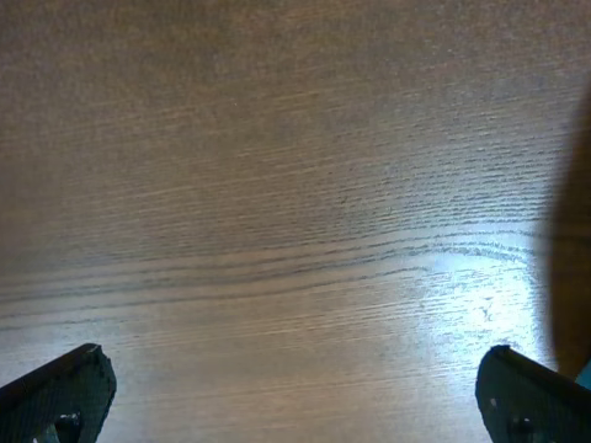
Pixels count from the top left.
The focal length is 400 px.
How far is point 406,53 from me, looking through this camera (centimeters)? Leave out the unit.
18.1

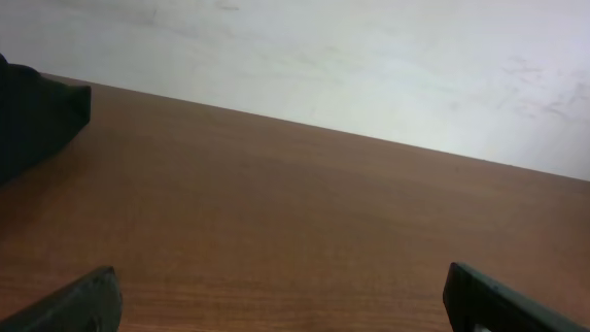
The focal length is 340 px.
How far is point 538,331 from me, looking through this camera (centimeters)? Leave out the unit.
6.3

